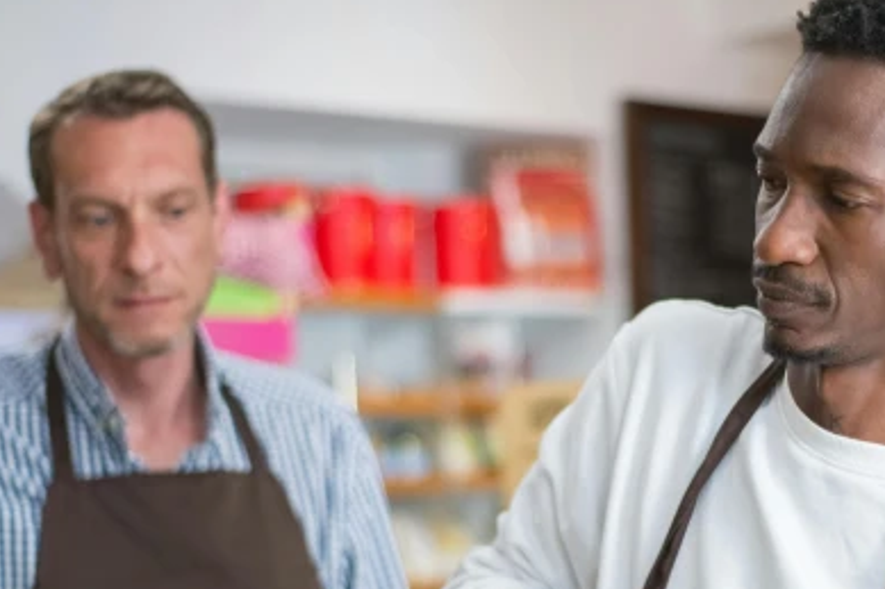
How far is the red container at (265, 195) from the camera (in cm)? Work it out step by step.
Endpoints: (230, 198), (309, 198)
True span ≈ 28.2 cm
Span in the image = 309 - 230 = 79 px
Focal length ≈ 1920 px
Distance = focal length × true span / span in the image = 1920 × 28.2 / 79 = 685.4 cm
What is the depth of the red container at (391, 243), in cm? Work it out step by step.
Endpoints: (395, 197), (393, 291)
True span ≈ 35.9 cm
Span in the image = √((395 - 393)² + (291 - 197)²) = 94 px
Distance = focal length × true span / span in the image = 1920 × 35.9 / 94 = 733.3 cm
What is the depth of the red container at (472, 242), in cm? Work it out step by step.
Endpoints: (468, 196), (468, 287)
True span ≈ 35.8 cm
Span in the image = 287 - 196 = 91 px
Distance = focal length × true span / span in the image = 1920 × 35.8 / 91 = 755.3 cm
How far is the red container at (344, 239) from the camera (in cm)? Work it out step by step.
Endpoints: (346, 188), (343, 289)
True span ≈ 37.5 cm
Span in the image = √((346 - 343)² + (289 - 188)²) = 101 px
Distance = focal length × true span / span in the image = 1920 × 37.5 / 101 = 712.9 cm
